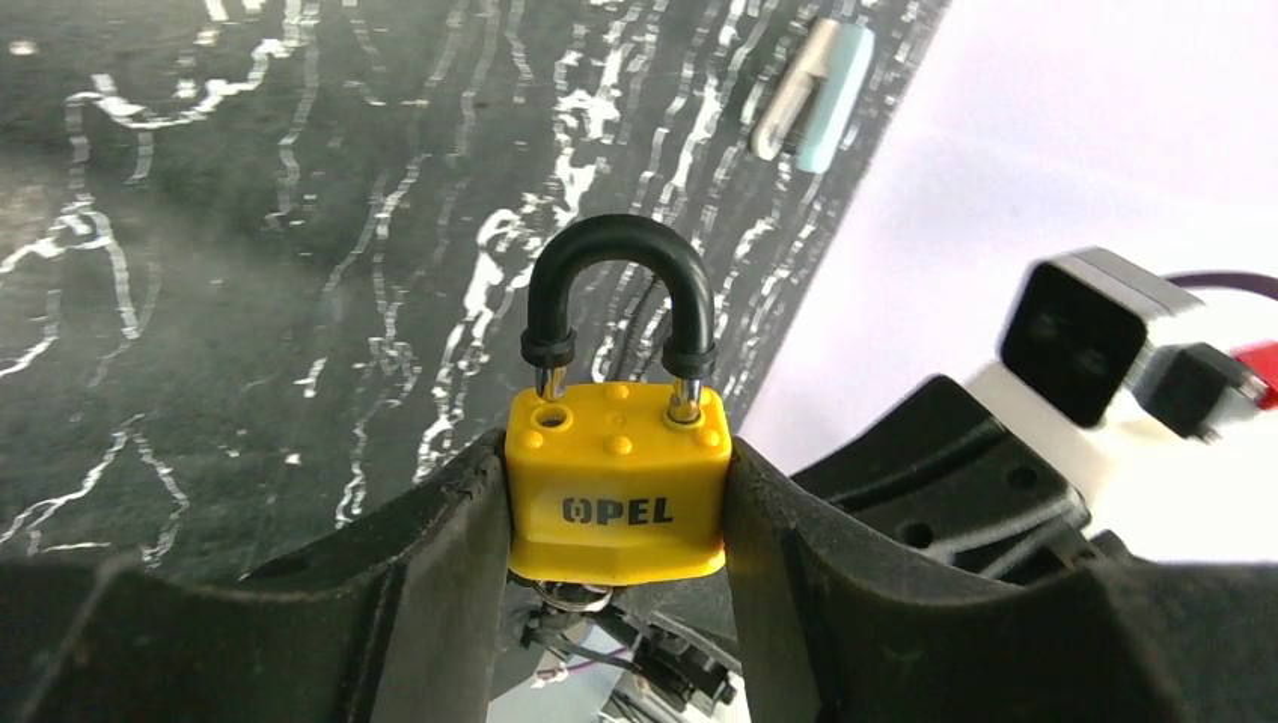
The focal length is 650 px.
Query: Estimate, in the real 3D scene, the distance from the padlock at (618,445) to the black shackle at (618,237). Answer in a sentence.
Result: Taking depth into account, the padlock at (618,445) and the black shackle at (618,237) are 0.039 m apart.
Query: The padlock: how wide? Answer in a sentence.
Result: To fit around the padlock, the fingers should spread 0.042 m.
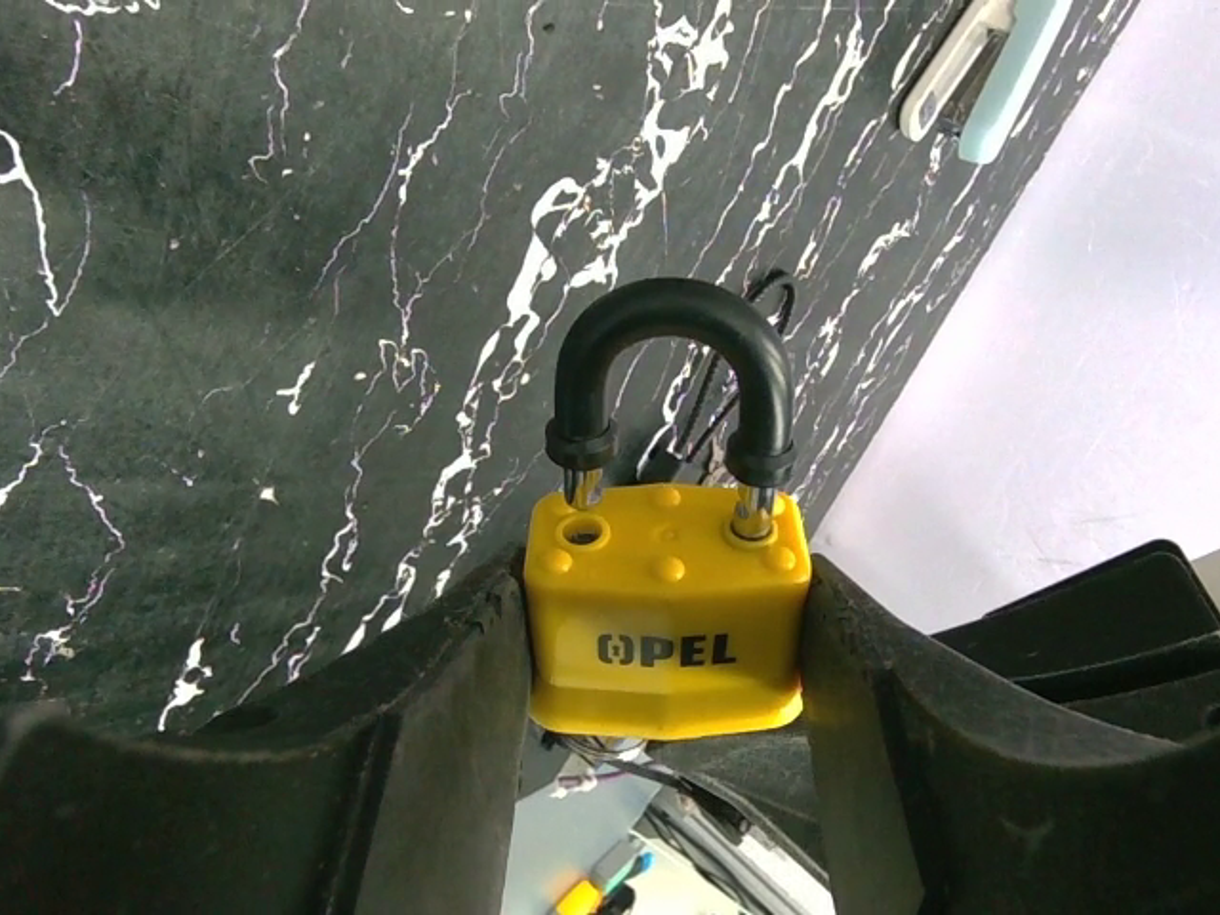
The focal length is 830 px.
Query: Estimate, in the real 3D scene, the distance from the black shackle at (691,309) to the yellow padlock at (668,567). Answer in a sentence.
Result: Taking depth into account, the black shackle at (691,309) and the yellow padlock at (668,567) are 0.039 m apart.
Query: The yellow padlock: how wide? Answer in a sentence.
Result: To fit around the yellow padlock, the fingers should spread 0.042 m.
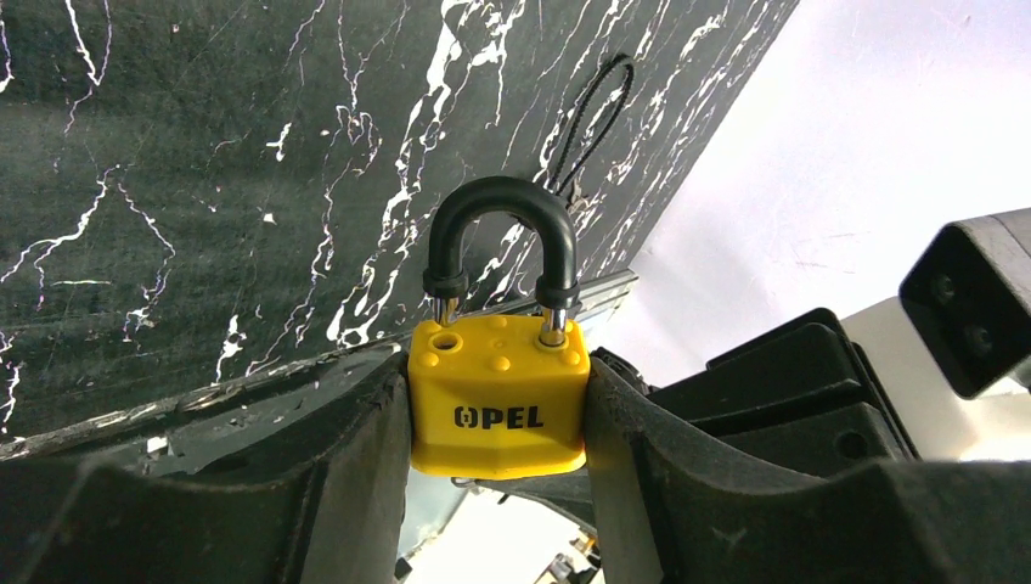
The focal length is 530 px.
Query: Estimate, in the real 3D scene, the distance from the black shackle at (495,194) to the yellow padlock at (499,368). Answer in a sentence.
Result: Taking depth into account, the black shackle at (495,194) and the yellow padlock at (499,368) are 0.040 m apart.
